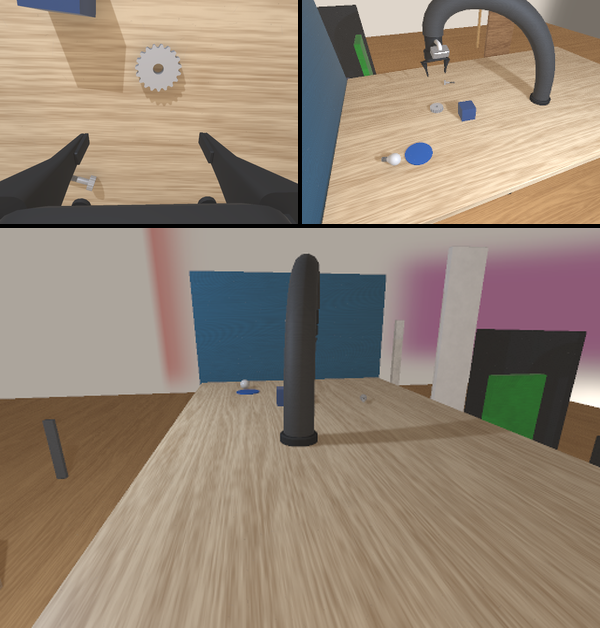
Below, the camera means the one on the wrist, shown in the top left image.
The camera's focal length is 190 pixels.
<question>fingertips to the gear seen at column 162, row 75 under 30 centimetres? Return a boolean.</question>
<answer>True</answer>
